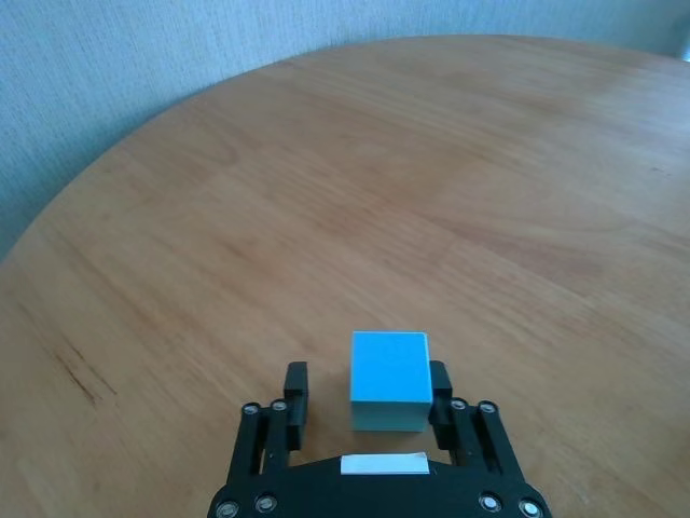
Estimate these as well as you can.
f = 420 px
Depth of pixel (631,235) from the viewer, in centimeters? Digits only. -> 24.1
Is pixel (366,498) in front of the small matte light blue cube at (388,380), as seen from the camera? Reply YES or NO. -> YES
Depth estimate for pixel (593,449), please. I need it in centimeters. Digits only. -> 16.7
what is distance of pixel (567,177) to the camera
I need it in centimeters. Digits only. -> 27.8
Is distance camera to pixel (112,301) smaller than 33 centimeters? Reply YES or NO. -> YES
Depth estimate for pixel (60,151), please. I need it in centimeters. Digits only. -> 35.7
